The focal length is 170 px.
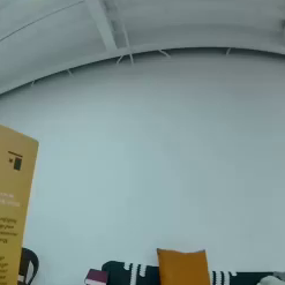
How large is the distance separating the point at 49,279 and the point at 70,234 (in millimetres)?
536

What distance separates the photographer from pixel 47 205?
56.47 inches

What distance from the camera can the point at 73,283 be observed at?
1.13m

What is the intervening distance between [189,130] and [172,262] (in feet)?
3.48

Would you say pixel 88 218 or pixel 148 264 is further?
pixel 88 218

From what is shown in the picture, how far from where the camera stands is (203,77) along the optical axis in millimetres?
1846

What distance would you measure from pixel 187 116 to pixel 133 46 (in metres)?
0.87

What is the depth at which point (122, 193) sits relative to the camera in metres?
1.45

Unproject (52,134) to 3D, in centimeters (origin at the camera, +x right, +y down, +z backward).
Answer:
(-93.0, -12.9, -174.5)

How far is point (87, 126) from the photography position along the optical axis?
5.702ft

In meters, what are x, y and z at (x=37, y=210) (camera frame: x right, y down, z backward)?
(-1.011, 0.643, -1.419)

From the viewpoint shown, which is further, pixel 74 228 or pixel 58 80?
pixel 58 80

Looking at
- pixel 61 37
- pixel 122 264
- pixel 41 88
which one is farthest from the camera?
pixel 41 88

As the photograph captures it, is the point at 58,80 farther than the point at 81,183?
Yes

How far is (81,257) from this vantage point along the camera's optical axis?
1231 millimetres

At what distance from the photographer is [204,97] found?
175.7 centimetres

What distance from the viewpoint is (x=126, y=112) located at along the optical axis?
5.774ft

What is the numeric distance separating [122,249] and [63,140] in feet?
3.97

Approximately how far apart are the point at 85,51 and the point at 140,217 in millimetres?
1835

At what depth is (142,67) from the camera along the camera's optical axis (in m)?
1.96

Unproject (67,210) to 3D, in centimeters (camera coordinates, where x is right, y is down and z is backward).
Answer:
(-65.9, 60.6, -141.1)

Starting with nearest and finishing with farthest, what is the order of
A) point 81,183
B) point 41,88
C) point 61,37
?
point 81,183, point 61,37, point 41,88

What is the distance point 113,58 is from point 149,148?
1.17 metres
